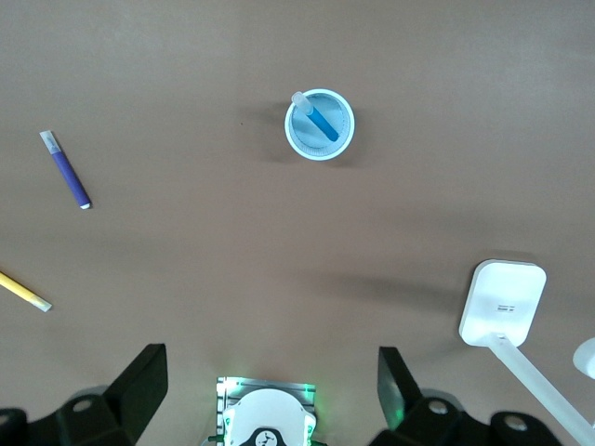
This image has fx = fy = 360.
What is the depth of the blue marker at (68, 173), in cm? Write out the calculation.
Actual size ≈ 13.4 cm
Edge pixels: (44, 131), (88, 208)
Apparent size = sqrt((88 - 44)^2 + (208 - 131)^2) = 89 px
Distance = focal length * actual size / apparent size = 360 * 13.4 / 89 = 54.2 cm
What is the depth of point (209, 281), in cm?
64.5
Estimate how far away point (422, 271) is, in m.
0.630
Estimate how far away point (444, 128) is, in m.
0.553
